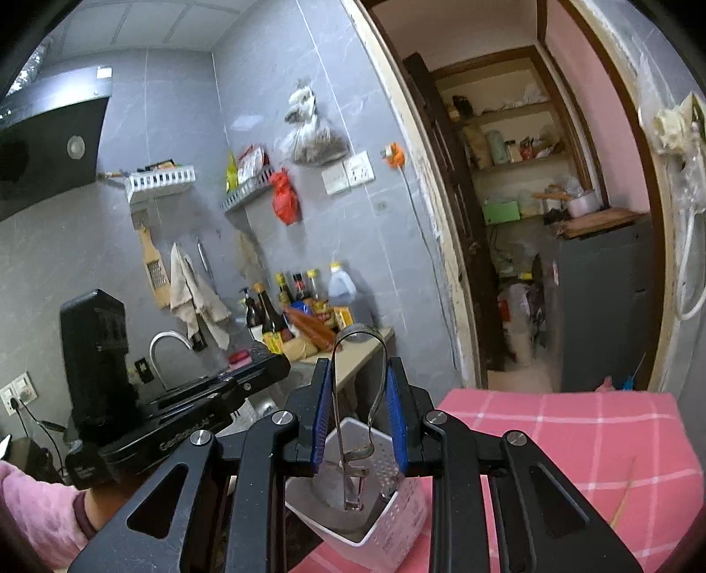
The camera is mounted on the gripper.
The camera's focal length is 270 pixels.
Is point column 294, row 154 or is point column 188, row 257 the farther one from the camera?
Point column 188, row 257
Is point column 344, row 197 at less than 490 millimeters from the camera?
No
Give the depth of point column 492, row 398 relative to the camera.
410 millimeters
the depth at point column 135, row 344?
659 millimeters
